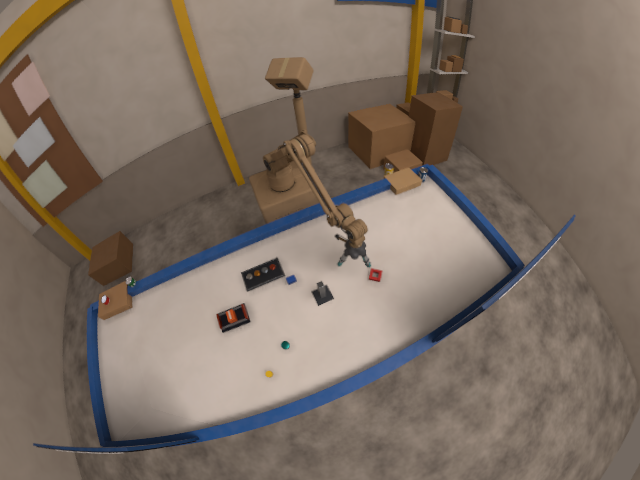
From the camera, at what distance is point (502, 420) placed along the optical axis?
4.127 feet

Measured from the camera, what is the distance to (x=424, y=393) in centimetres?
153.7

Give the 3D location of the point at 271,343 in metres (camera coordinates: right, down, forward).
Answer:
(-0.227, 0.484, 1.080)

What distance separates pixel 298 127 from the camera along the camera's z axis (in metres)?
1.254

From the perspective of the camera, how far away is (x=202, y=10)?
1371 mm

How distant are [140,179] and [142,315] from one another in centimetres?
195.3

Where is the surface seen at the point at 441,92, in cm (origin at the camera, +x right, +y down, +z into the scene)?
(161.6, -196.1, 262.9)

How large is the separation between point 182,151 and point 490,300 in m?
2.966

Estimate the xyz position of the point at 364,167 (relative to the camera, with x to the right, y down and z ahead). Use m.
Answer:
(0.556, -0.906, 2.986)

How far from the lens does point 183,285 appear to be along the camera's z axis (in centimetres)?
128.7

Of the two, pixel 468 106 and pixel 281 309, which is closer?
pixel 281 309

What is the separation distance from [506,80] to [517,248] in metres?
2.017

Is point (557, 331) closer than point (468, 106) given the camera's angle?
Yes

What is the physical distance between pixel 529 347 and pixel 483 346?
1.794ft

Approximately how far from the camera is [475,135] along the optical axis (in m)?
2.873

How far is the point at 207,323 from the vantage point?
115.1 cm

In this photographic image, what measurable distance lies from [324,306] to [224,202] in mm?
2200

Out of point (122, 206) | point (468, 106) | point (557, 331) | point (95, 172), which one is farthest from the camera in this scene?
point (468, 106)

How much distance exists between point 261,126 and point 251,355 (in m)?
2.457

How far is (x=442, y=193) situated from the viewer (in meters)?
1.520

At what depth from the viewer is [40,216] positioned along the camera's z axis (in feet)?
5.611

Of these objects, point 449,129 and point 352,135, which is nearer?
point 449,129

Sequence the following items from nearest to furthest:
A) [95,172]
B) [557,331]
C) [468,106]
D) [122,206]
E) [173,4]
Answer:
[173,4]
[557,331]
[95,172]
[122,206]
[468,106]
